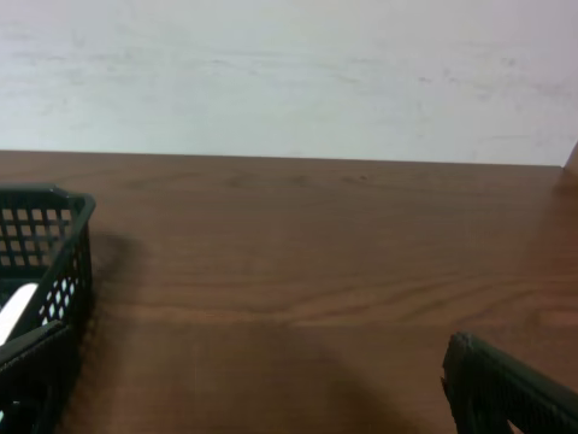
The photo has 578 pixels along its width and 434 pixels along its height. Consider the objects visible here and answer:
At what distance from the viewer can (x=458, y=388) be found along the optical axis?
92mm

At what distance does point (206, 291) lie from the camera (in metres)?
0.353

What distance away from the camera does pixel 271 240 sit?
43.2 centimetres

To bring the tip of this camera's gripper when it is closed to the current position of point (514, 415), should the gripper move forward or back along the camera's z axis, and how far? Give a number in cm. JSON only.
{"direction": "back", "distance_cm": 2.2}

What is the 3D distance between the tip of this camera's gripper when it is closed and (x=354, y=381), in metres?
0.219

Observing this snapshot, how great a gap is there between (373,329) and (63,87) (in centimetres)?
52.8

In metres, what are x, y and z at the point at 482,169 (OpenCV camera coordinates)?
(0.309, -0.076, 0.652)

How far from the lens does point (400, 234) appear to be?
464 mm

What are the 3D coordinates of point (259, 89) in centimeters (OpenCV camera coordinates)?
(-4.4, -18.7, 57.1)

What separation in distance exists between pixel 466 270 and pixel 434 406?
177mm

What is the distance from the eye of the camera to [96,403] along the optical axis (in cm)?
25.1

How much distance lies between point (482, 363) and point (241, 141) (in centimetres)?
55.9

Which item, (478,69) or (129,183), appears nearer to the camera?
(129,183)

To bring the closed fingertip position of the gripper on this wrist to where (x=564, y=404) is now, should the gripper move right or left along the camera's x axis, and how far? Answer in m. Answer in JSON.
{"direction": "right", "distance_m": 0.050}

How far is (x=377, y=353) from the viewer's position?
1.025 feet

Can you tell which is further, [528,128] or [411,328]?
[528,128]

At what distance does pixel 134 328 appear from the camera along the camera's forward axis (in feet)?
1.009

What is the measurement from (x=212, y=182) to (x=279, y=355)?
0.297m

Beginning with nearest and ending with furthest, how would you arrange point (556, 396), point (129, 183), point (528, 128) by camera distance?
point (556, 396), point (129, 183), point (528, 128)

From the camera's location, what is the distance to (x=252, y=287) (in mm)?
363

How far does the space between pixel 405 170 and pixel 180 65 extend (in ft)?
1.221

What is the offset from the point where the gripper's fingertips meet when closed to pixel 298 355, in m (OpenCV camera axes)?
(0.014, 0.072, 0.209)

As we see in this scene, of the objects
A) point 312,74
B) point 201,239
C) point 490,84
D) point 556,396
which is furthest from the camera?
point 490,84

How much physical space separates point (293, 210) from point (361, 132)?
211 millimetres

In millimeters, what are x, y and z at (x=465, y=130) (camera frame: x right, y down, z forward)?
(277, -136, 638)

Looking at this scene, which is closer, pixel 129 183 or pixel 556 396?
pixel 556 396

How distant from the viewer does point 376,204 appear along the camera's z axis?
519mm
